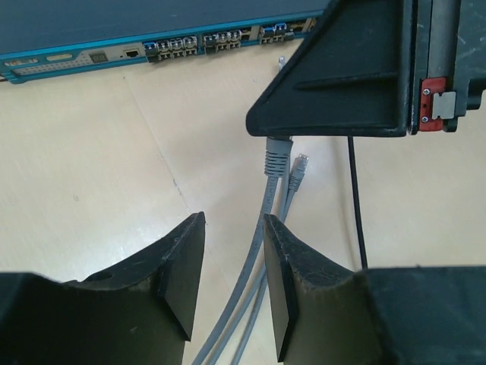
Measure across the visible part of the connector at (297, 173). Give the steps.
True span ≈ 4.4 cm
Endpoints: (292, 190), (304, 154)
Apparent span = √((304 - 292)² + (190 - 154)²) = 38 px
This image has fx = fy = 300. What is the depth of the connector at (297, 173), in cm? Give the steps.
Depth = focal length × true span / apparent span = 300 × 4.4 / 38 = 34.7 cm
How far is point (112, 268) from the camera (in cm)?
8.2
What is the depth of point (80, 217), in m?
0.304
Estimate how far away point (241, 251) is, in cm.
31.8
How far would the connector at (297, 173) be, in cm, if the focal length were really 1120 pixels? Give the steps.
Depth = focal length × true span / apparent span = 1120 × 4.4 / 38 = 129.7 cm
